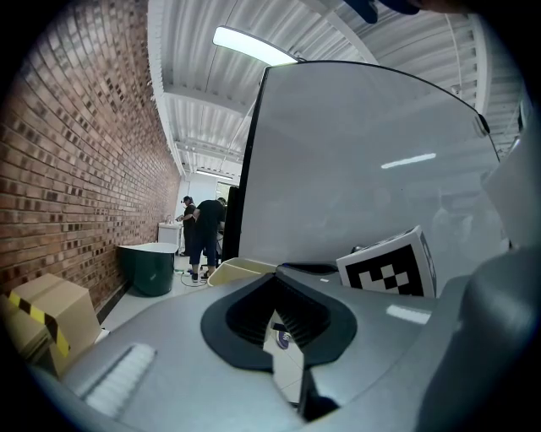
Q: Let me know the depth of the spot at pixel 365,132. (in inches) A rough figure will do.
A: about 9 inches
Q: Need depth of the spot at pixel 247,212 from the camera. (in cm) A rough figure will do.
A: about 29 centimeters
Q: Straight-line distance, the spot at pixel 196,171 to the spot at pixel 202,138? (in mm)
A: about 1130 millimeters
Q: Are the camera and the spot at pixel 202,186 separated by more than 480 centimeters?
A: no
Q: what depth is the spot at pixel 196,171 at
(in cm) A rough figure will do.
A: about 342 centimeters
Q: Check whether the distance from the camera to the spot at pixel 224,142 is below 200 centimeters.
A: no
